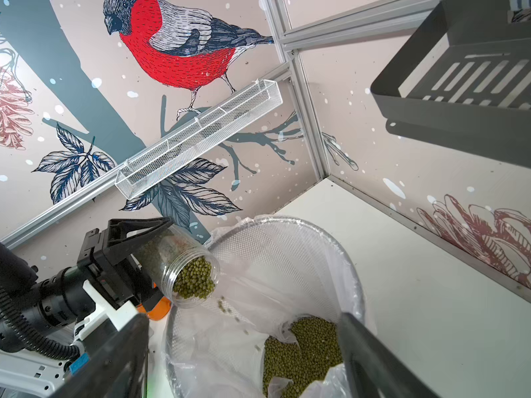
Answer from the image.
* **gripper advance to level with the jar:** 5.2 inches
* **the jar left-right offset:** left by 3.5 inches
